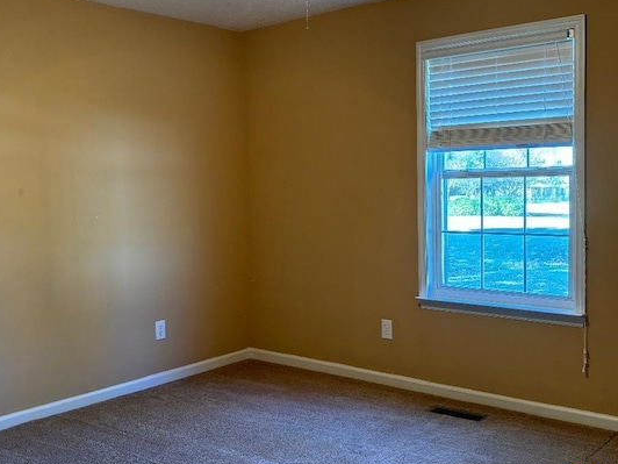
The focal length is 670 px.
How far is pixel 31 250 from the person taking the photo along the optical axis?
382cm

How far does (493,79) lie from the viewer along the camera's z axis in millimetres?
3766

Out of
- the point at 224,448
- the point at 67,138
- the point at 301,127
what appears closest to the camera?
the point at 224,448

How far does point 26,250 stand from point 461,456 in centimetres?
257

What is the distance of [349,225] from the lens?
4473 millimetres

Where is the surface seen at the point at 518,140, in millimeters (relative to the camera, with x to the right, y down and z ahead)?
(1155, -505, 3692)

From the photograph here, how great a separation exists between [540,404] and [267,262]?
2.17 meters

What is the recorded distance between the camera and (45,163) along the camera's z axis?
386 cm

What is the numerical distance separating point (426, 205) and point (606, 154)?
1073mm

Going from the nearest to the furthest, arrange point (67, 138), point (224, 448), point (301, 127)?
point (224, 448), point (67, 138), point (301, 127)

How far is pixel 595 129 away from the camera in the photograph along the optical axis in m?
3.42

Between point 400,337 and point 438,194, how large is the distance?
0.94 meters

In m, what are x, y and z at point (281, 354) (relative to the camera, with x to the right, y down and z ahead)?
(-0.20, 0.89, 4.93)

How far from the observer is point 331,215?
15.0ft

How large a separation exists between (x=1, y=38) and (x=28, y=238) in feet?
3.57

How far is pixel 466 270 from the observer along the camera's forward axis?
401cm

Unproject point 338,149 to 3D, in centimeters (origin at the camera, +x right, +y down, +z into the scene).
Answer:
(20, -55, 448)

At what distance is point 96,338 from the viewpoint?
13.6 feet

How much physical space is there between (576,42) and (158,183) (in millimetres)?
2659

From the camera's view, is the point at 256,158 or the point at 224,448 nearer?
the point at 224,448

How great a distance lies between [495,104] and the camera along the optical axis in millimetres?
3765
